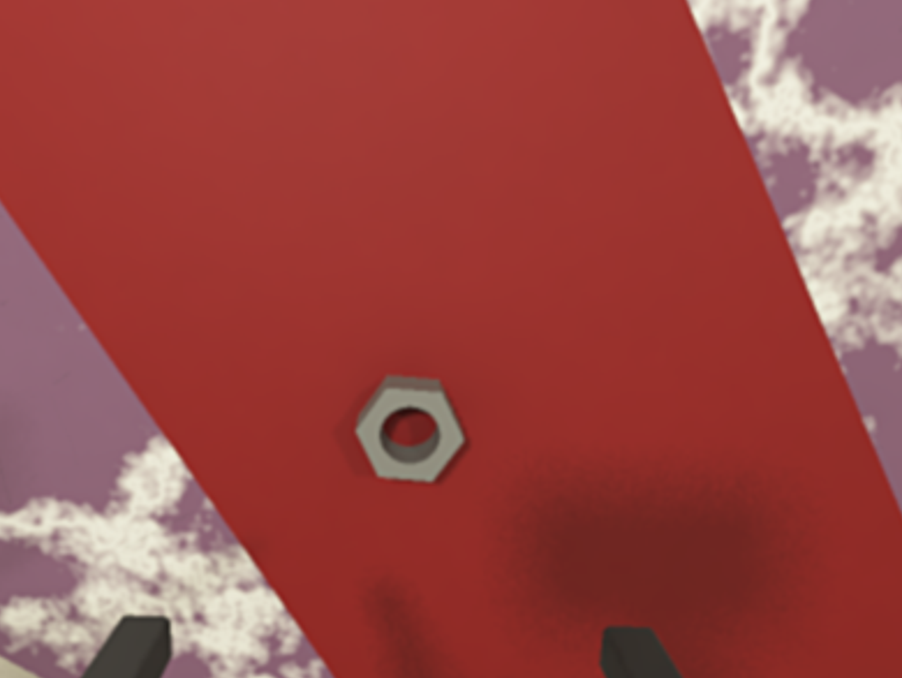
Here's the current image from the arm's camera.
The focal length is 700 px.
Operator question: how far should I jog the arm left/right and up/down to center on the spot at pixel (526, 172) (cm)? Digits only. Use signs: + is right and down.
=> +5.3, -9.4
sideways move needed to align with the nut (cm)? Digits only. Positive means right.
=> +1.2
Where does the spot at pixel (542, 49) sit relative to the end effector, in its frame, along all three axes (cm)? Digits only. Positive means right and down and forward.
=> +5.7, -13.8, +17.2
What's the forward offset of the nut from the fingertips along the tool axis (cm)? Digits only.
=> 16.6
